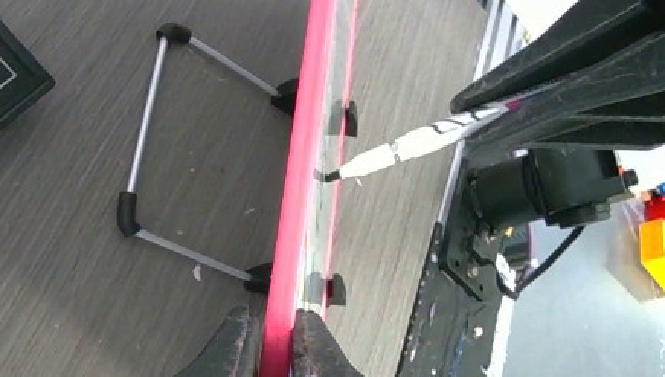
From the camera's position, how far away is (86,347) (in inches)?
13.33

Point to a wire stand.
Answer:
[147, 122]

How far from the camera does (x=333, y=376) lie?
0.320ft

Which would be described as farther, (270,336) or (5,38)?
(5,38)

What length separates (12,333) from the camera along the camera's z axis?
0.313 meters

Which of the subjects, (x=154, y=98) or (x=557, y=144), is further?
(x=154, y=98)

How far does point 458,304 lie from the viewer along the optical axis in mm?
594

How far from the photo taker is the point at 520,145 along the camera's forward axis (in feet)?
0.843

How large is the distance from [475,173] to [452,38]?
0.164 meters

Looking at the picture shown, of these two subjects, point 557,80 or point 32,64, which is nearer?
point 557,80

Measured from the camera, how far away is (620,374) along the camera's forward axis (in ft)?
2.655

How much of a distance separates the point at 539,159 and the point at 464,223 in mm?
87

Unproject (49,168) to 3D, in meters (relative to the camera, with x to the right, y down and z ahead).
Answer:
(-0.155, -0.011, 0.353)

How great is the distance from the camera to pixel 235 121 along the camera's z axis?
0.464 metres

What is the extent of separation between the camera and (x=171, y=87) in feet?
1.417

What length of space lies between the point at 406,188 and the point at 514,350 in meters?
0.201

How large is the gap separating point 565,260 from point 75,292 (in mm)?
600

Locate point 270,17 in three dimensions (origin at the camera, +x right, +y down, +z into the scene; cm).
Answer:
(-4.9, -13.2, 52.4)
